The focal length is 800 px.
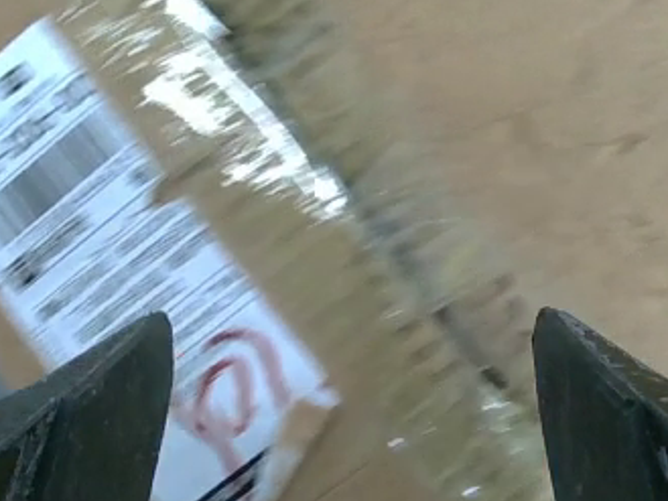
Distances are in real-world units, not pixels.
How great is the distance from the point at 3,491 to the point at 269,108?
12.0 centimetres

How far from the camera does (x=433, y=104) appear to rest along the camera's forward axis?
0.185 metres

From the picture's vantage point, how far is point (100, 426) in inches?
4.36

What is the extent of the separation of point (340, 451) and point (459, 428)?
0.029 metres

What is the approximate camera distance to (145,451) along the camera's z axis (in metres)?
0.133

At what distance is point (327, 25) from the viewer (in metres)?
0.186

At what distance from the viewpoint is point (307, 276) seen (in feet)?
0.612

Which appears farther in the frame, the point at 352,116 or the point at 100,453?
the point at 352,116

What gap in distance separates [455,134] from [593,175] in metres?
0.033

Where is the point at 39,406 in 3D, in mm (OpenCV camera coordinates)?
(-36, 19, 99)

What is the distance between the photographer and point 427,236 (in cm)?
18.6

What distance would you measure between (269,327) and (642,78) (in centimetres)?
10.4

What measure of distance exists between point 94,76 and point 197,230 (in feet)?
0.142

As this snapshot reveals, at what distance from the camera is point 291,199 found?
0.186 metres

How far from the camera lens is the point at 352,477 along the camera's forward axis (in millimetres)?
190

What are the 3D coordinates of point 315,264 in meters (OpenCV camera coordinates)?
(-0.004, 0.003, 0.186)

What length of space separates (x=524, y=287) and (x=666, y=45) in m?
0.064

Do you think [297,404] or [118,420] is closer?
[118,420]

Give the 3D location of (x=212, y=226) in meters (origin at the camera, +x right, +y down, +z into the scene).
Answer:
(-0.028, -0.006, 0.186)

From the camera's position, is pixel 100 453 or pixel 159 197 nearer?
pixel 100 453

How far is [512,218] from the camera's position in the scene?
18.4cm
